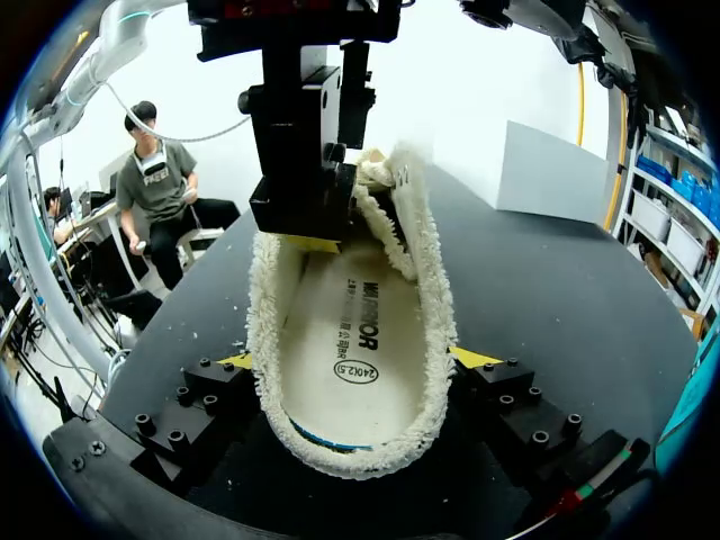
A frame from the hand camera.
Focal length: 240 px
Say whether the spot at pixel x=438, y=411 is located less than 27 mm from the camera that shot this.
No
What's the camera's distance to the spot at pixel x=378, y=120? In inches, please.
Approx. 49.6 in
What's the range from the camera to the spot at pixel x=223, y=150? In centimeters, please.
Approx. 132.7 cm
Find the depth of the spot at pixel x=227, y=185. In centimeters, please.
Approx. 148.0 cm
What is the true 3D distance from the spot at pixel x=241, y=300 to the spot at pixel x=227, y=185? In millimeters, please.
Approx. 1711 mm
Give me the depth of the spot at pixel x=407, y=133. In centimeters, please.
Approx. 130.1 cm
